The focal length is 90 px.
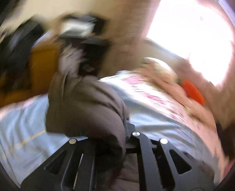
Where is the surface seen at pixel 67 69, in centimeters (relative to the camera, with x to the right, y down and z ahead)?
(-66.0, -33.5, 102.7)

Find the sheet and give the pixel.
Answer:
(22, 124)

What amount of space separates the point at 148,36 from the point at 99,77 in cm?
108.6

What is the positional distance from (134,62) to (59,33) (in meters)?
1.07

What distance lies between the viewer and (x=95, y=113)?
2.88 inches

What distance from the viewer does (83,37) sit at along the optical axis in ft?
2.88

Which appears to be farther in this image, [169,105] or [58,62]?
[58,62]

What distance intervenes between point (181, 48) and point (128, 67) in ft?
2.75

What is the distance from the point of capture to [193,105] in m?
0.67

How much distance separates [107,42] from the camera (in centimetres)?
122.4

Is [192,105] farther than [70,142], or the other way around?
[192,105]

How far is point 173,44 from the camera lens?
93.9cm

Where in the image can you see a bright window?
(191, 36)

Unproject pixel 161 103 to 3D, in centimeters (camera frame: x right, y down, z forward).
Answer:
(30.5, 6.5, 58.7)

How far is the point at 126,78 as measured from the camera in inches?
27.87

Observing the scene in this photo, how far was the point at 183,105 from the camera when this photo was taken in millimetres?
722

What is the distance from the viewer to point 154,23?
3.208ft

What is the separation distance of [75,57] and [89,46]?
15.26 inches

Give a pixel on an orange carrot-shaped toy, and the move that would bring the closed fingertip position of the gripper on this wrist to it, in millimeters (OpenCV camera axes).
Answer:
[192,91], offset (879, -72, 668)

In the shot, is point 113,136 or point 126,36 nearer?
point 113,136
